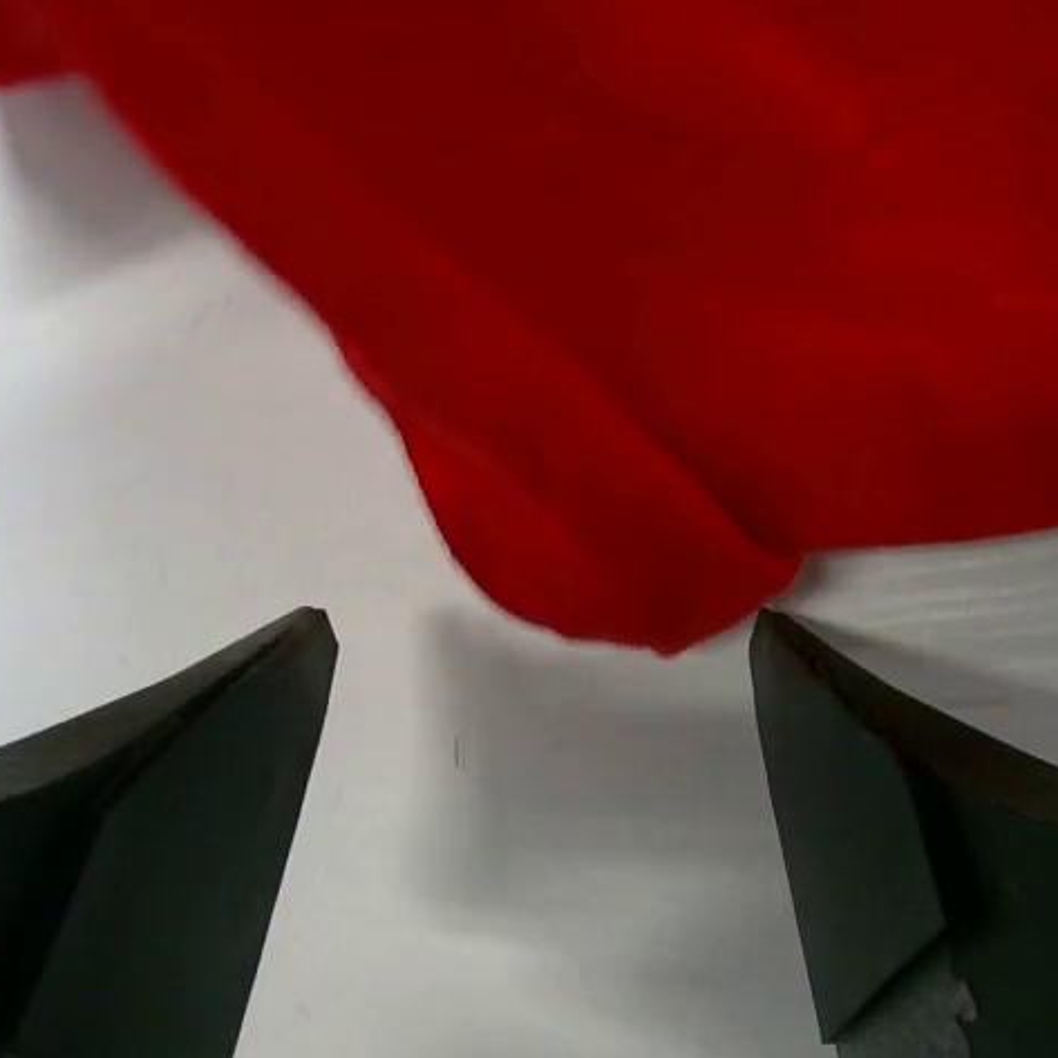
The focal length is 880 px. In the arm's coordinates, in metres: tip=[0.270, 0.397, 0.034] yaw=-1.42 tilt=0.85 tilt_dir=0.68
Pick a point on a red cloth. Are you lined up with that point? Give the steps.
Red cloth: pixel (716, 285)
Spot straight below the gripper: (580, 619)
Error right in the image ≈ 0.024 m
Error up in the image ≈ 0.058 m
Image right, in the arm's axes = (cos(yaw), sin(yaw)) = (cos(-1.42), sin(-1.42)) = (0.150, -0.989)
Image up, in the arm's axes = (-sin(yaw), cos(yaw)) = (0.989, 0.150)
Move = error right · image right + error up · image up = 0.024 · (0.150, -0.989) + 0.058 · (0.989, 0.150) = (0.061, -0.015) m
New position = tip + move = (0.270, 0.397) + (0.061, -0.015) = (0.331, 0.382) m
Distance to move = √(0.061² + (-0.015)²) = 0.063 m
Lined up (within 0.02 m)? 0.063 ≥ 0.02, so no
